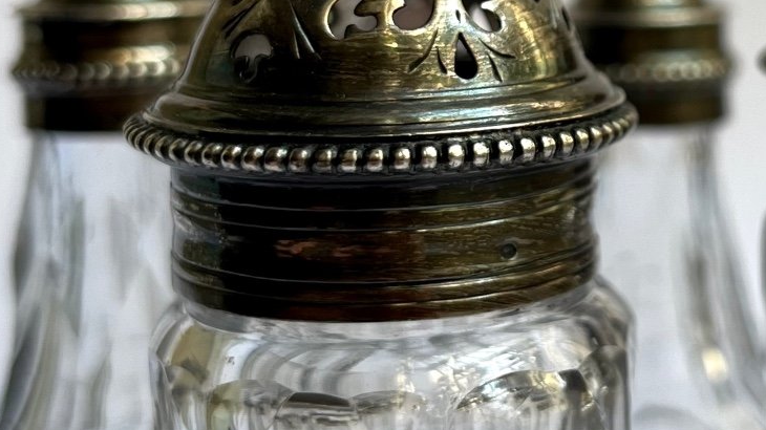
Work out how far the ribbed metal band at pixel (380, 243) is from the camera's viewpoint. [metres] around 0.181 metres
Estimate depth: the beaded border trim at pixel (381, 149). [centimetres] around 17.4 centimetres
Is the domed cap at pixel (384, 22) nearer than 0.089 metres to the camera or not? no
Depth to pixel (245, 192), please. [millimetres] around 183 millimetres
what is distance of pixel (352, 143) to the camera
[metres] around 0.175 metres
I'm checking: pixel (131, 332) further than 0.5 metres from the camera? no
